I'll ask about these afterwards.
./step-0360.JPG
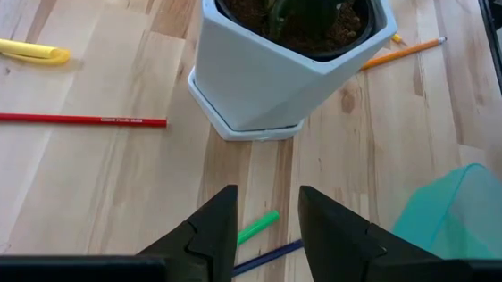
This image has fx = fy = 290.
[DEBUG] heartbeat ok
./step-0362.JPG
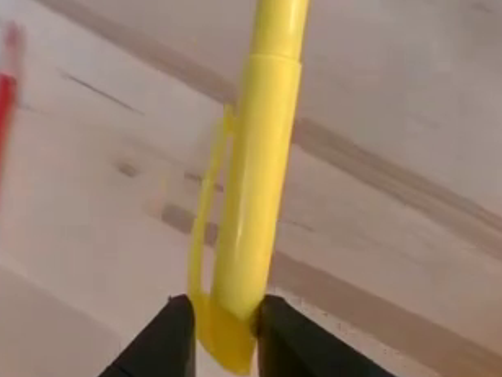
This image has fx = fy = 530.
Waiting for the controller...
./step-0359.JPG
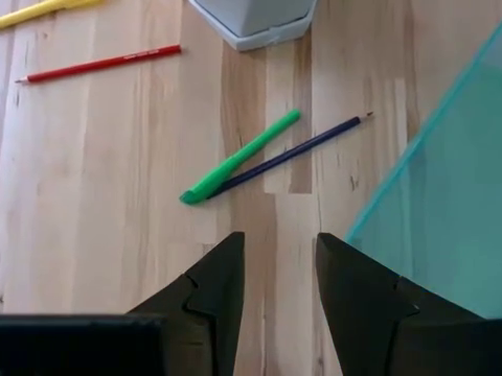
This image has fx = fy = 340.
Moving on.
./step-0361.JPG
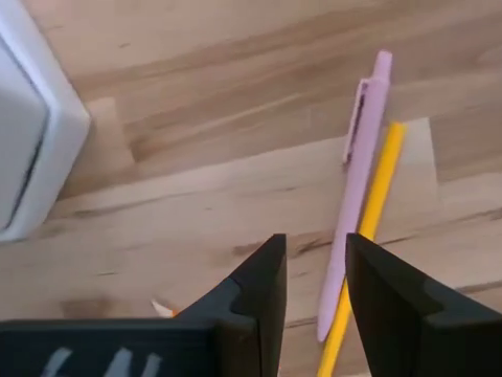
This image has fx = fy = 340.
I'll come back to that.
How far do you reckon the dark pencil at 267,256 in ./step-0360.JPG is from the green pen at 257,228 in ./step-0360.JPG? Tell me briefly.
Roughly 2.6 centimeters in a straight line.
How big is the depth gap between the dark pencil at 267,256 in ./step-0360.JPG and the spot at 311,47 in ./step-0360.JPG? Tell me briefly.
by 5.7 centimeters
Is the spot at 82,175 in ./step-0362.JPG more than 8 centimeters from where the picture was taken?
yes
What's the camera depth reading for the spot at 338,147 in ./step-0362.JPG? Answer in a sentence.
It's 17.8 centimeters away.
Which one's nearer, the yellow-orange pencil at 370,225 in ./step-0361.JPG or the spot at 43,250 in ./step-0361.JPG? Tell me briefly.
The yellow-orange pencil at 370,225 in ./step-0361.JPG.
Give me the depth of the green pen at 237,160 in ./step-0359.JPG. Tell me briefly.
31.3 centimeters or so.
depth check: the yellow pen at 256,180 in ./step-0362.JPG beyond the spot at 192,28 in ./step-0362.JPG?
no
